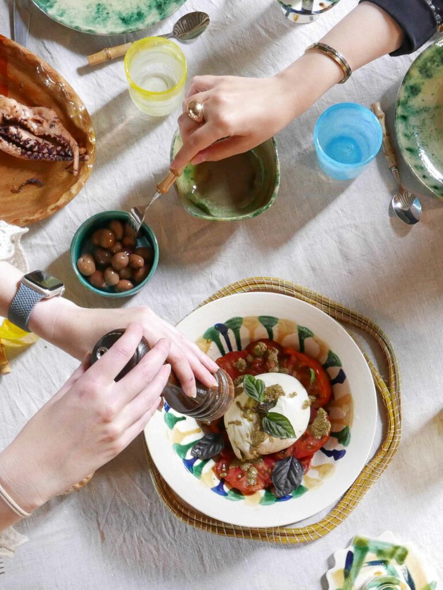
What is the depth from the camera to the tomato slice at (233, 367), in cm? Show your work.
Opposite edges: (216, 362), (246, 362)
Physical span parallel to the image plane ≈ 5.2 cm
Span in the image = 246 - 216 = 30 px
Focal length ≈ 540 px
Depth = focal length · physical span / span in the image = 540 · 5.2 / 30 = 93.6 cm
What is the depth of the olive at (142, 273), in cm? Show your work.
Opposite edges: (133, 280), (150, 268)
Physical span parallel to the image plane ≈ 3.6 cm
Span in the image = √((150 - 133)² + (280 - 268)²) = 21 px
Depth = focal length · physical span / span in the image = 540 · 3.6 / 21 = 92.6 cm
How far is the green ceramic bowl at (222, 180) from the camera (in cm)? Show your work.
Opposite edges: (179, 200), (279, 167)
Physical span parallel to the image plane ≈ 18.6 cm
Span in the image = √((279 - 179)² + (200 - 167)²) = 105 px
Depth = focal length · physical span / span in the image = 540 · 18.6 / 105 = 95.7 cm
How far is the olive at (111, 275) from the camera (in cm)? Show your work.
Opposite edges: (109, 267), (109, 286)
Physical span parallel to the image plane ≈ 3.3 cm
Span in the image = 286 - 267 = 19 px
Depth = focal length · physical span / span in the image = 540 · 3.3 / 19 = 93.8 cm
